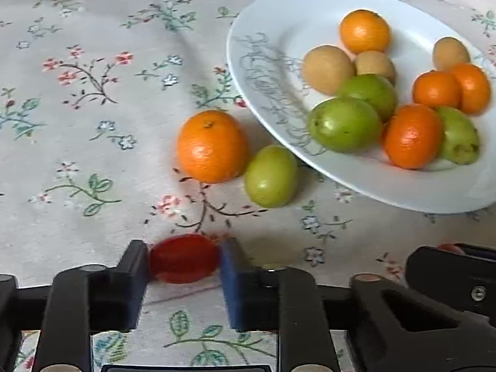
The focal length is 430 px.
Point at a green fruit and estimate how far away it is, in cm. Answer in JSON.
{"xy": [271, 175], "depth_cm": 18.3}
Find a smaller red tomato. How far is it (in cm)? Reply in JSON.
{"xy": [184, 258], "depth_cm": 15.8}
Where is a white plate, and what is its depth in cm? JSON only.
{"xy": [274, 33], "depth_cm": 26.5}
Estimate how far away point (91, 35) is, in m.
0.27
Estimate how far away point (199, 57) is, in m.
0.26
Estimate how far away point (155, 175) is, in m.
0.20
